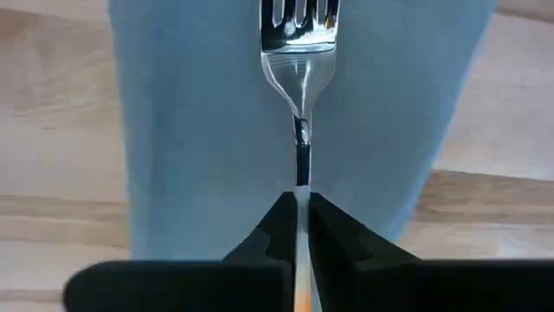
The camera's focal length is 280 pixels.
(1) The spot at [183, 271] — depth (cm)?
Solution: Roughly 3 centimeters
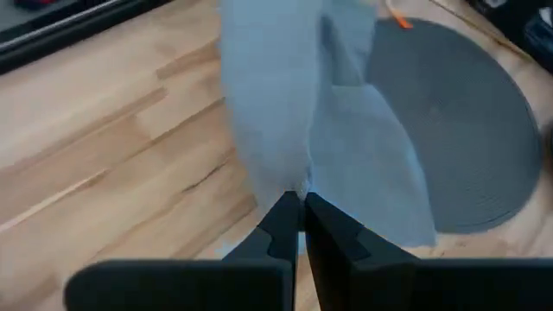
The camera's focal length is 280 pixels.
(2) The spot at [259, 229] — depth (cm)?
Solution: Roughly 7 centimeters
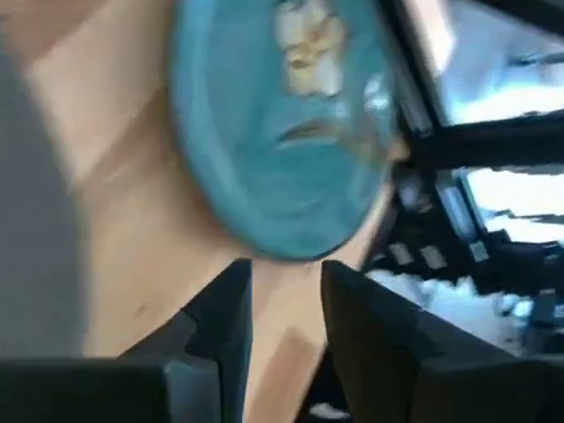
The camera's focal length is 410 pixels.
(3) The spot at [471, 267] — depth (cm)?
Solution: Roughly 53 centimeters
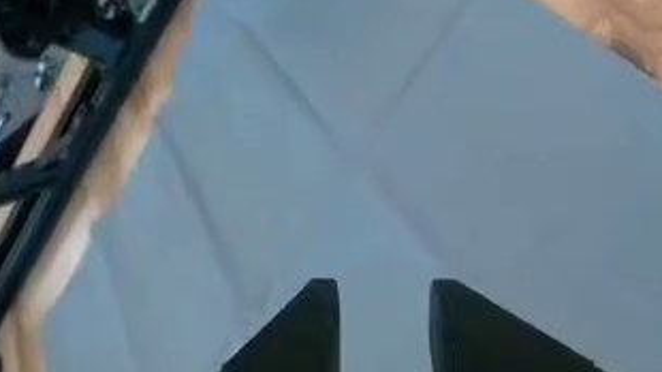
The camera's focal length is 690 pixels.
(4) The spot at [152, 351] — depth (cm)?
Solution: Roughly 49 centimeters
